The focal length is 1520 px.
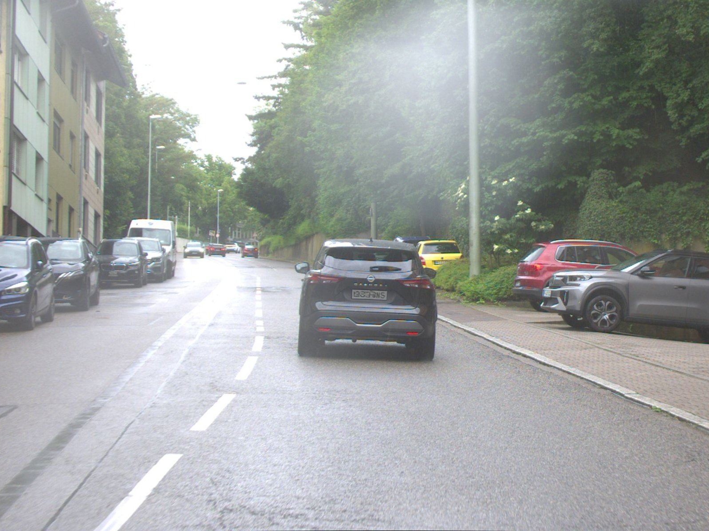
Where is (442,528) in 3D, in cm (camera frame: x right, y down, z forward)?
(48, 142, 828)

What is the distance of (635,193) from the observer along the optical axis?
38.1 metres

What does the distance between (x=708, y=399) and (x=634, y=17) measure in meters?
25.8

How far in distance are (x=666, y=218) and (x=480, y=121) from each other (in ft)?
18.6

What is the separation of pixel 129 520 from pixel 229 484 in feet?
4.51

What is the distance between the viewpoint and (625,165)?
1556 inches

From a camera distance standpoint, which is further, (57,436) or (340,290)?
(340,290)

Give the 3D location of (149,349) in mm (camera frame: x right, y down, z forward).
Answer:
(-2800, 1135, 20730)

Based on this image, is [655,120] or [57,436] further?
[655,120]

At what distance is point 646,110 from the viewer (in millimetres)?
38458

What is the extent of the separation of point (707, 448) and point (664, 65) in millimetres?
26174

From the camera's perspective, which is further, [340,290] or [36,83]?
[36,83]

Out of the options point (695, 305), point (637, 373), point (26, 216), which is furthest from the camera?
point (26, 216)

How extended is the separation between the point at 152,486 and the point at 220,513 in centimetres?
87

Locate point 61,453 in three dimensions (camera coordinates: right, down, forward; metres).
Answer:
(-2.09, 1.34, 10.87)

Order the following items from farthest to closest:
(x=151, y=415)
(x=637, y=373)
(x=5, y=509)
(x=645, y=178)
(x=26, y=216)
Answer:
(x=26, y=216) > (x=645, y=178) > (x=637, y=373) > (x=151, y=415) > (x=5, y=509)

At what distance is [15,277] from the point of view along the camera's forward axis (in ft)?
84.5

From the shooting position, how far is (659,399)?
50.1ft

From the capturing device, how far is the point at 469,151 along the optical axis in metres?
40.6

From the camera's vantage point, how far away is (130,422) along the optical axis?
12711mm

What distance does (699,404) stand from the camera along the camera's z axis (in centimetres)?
1467

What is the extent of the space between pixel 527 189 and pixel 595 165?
2039 mm

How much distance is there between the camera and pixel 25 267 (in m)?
26.2
